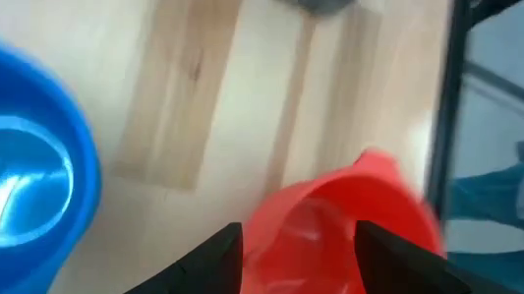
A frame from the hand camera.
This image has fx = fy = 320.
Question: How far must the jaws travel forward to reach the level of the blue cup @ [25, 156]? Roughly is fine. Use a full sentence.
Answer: For the fingertips to be even with the blue cup @ [25, 156], the arm must advance 3cm.

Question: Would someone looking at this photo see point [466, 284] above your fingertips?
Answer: No.

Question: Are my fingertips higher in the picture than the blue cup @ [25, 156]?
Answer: No.

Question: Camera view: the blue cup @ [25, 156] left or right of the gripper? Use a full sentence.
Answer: The blue cup @ [25, 156] lies to the gripper's left.

